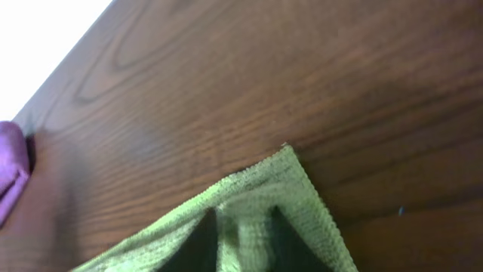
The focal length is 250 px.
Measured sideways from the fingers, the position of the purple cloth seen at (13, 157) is 32 cm left.
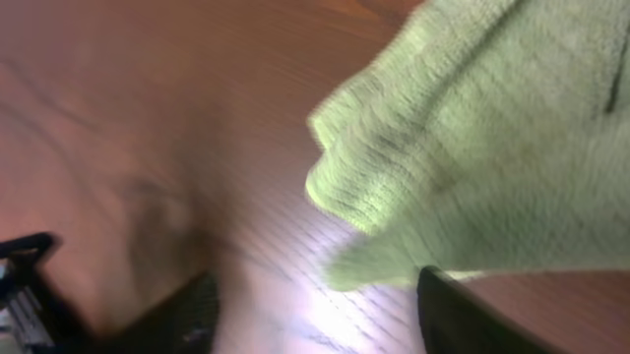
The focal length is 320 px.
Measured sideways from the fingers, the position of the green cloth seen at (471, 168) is 8 cm right.
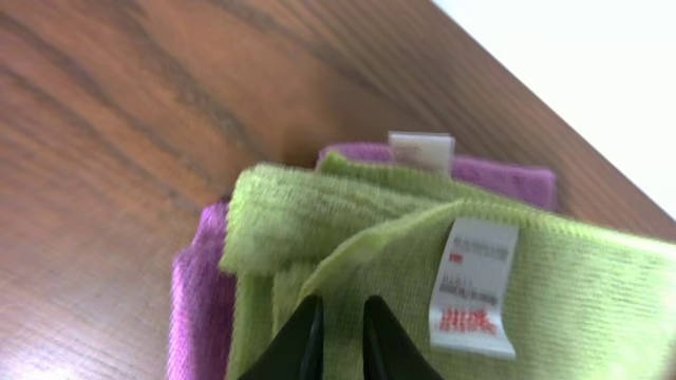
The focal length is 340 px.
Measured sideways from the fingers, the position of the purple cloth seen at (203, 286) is 5 cm left.
